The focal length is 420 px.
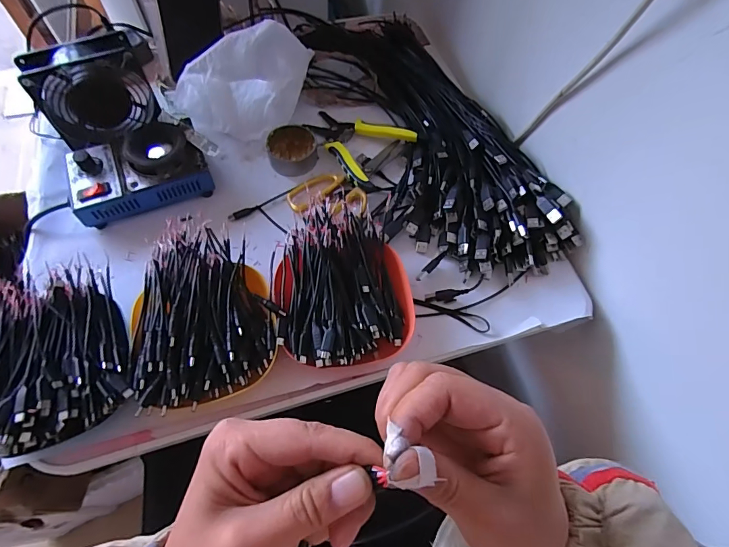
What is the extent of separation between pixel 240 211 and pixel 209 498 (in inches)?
14.71

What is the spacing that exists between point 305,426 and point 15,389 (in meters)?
0.309

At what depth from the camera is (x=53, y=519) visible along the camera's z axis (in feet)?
2.330

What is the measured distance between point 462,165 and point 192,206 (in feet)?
1.089

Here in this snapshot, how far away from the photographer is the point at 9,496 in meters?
0.464

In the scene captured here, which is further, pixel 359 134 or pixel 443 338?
pixel 359 134

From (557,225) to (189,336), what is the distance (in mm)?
397

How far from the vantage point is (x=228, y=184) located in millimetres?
539

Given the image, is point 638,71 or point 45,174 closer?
point 638,71

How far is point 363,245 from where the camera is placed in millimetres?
451

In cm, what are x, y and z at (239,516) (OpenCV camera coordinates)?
(-5.4, 10.5, 18.1)

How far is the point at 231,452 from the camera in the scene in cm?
19.2

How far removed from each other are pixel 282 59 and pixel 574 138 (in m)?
0.360

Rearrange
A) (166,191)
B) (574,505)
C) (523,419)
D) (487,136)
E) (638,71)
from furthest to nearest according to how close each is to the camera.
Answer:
1. (487,136)
2. (166,191)
3. (638,71)
4. (574,505)
5. (523,419)

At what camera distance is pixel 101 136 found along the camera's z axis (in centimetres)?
53.4

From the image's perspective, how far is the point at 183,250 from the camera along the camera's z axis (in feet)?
1.381

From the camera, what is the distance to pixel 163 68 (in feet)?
1.903

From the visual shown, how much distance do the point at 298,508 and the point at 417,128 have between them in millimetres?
483

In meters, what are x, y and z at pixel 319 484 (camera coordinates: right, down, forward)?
(-0.020, 0.095, 0.189)

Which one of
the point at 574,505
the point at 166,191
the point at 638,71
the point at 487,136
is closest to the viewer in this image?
the point at 574,505

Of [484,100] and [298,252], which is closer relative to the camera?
[298,252]

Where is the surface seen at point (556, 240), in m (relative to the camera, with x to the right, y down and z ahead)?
(0.214, -0.037, 0.469)

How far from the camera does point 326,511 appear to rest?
0.604 feet
